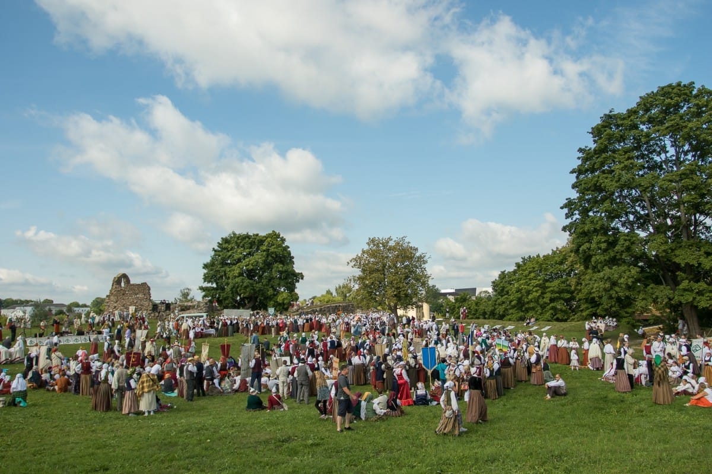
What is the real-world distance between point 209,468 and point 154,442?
2.45m

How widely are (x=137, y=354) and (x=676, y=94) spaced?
32.9m

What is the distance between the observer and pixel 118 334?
33.7 meters

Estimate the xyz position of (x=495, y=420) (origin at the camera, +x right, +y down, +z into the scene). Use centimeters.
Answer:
(400, 527, 1525)

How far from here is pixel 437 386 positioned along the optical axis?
59.8 feet

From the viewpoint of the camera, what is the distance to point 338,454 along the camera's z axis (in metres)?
11.8

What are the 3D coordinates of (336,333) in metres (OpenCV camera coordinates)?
(-1.33, 6.70, 36.72)

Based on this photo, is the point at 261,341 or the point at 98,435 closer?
the point at 98,435

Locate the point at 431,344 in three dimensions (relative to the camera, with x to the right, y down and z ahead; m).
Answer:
(3.42, 4.88, 23.97)

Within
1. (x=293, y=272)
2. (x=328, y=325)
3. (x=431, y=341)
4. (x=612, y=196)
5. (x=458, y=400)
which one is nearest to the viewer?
(x=458, y=400)

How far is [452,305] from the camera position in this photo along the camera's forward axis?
215 ft

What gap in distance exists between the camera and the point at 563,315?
47.6 m

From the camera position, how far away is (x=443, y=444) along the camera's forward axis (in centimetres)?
1259

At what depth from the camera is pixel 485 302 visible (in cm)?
5756

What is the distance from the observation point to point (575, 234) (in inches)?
1313

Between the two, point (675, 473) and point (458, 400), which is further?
point (458, 400)

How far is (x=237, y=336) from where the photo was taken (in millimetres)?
38875

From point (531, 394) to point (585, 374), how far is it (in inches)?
180

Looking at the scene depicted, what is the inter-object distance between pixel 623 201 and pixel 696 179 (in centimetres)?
420

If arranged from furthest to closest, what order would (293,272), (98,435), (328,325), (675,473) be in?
(293,272)
(328,325)
(98,435)
(675,473)

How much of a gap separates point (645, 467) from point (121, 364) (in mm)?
14951

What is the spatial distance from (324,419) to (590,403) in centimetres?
850

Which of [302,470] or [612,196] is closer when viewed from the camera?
[302,470]
